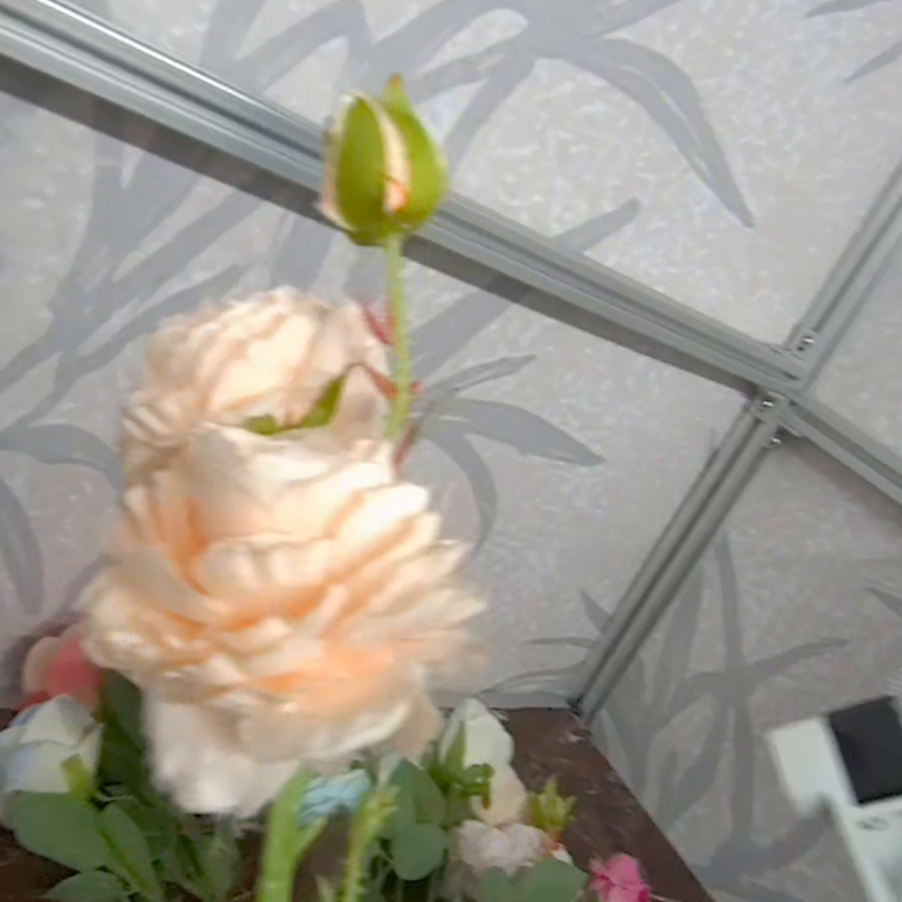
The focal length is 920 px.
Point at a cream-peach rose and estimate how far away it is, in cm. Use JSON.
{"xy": [277, 602], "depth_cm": 15.1}
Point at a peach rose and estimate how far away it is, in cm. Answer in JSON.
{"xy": [240, 363], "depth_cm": 19.6}
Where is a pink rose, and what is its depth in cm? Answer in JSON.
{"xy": [622, 897], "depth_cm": 68.2}
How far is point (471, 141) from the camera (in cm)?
60.3
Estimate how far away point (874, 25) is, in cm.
71.8
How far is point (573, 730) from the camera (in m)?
0.93
